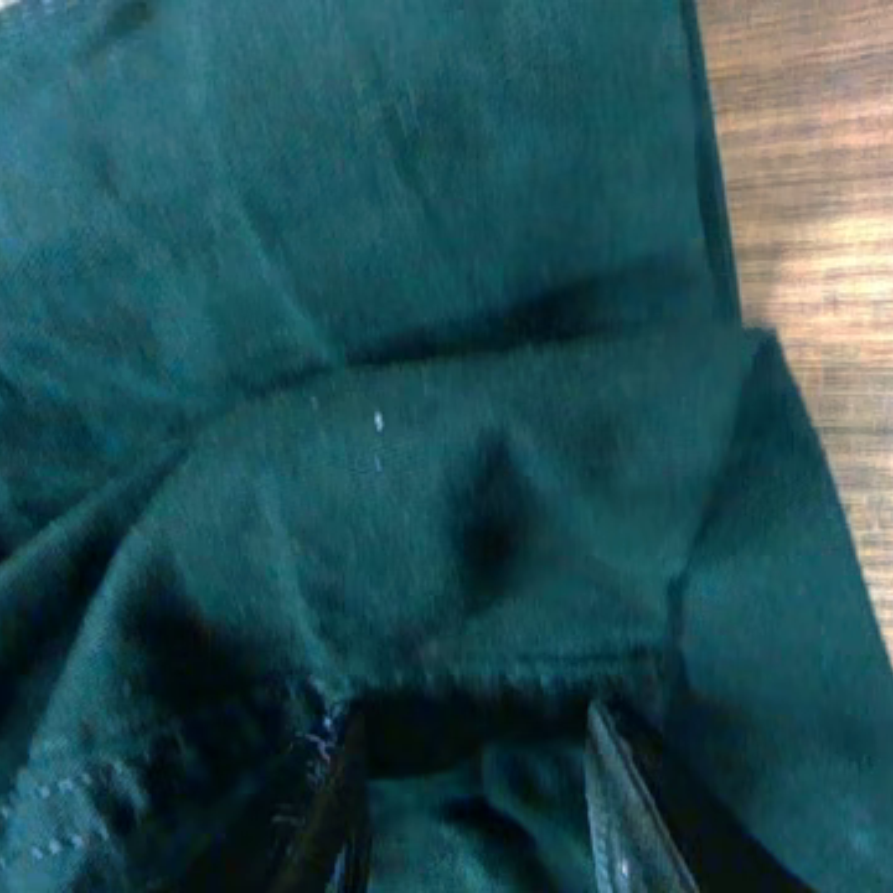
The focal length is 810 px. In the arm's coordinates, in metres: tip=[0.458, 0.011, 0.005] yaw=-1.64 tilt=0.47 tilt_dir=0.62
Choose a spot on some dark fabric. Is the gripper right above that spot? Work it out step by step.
Dark fabric: at (259, 417)
Going straight down, the gripper lands at: (518, 707)
Gap right in the image ≈ -0.039 m
Gap up in the image ≈ 0.037 m
Image right, in the arm's axes = (cos(yaw), sin(yaw)) = (cos(-1.64), sin(-1.64)) = (-0.069, -0.998)
Image up, in the arm's axes = (-sin(yaw), cos(yaw)) = (0.998, -0.069)
Move = gap right × image right + gap up × image up = -0.039 × (-0.069, -0.998) + 0.037 × (0.998, -0.069) = (0.040, 0.036) m
Goal = tip + move = (0.458, 0.011) + (0.040, 0.036) = (0.498, 0.047) m
Length of the move = √(0.040² + 0.036²) = 0.054 m
Lined up (within 0.02 m)? 0.054 ≥ 0.02, so no
